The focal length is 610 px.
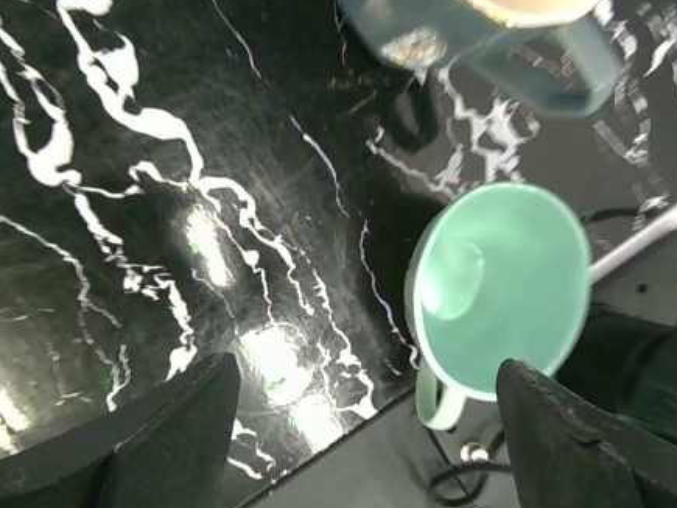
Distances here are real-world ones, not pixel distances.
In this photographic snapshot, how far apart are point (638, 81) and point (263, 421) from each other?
0.923 feet

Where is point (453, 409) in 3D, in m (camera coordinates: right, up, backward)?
(0.052, -0.070, -0.266)

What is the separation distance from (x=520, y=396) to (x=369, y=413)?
0.628ft

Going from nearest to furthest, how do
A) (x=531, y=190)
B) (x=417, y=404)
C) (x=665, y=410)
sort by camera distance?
(x=665, y=410) → (x=531, y=190) → (x=417, y=404)

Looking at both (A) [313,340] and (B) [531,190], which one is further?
(A) [313,340]

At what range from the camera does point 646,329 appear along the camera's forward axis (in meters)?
0.28

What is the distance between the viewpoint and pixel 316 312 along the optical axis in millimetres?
300

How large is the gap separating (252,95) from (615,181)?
0.21 m

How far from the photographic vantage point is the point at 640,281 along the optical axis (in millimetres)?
345

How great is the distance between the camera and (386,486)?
31.3cm

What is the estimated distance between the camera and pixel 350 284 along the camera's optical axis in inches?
11.96

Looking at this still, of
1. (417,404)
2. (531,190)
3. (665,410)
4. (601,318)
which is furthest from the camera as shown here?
(601,318)

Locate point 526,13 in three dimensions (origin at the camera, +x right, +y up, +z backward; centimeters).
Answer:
(6.1, 7.8, -19.9)

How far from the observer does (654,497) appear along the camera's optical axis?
0.07 meters

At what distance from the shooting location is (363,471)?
0.31m

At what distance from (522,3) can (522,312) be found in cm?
15.2

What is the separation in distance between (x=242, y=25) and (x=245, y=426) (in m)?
0.19

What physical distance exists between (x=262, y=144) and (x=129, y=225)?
0.07 metres

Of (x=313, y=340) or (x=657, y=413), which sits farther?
(x=313, y=340)

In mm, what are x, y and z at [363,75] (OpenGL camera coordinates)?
(12, 86, -300)

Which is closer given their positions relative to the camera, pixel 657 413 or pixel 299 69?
pixel 657 413

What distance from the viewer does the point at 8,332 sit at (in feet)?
0.86

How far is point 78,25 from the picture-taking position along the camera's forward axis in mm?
264
